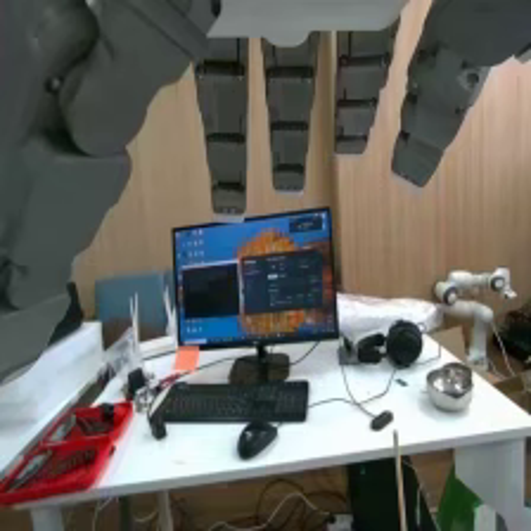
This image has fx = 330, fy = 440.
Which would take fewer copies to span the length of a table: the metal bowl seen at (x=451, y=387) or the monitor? The monitor
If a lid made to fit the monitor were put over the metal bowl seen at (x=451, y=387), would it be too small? No
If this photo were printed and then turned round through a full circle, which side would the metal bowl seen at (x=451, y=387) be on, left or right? Right
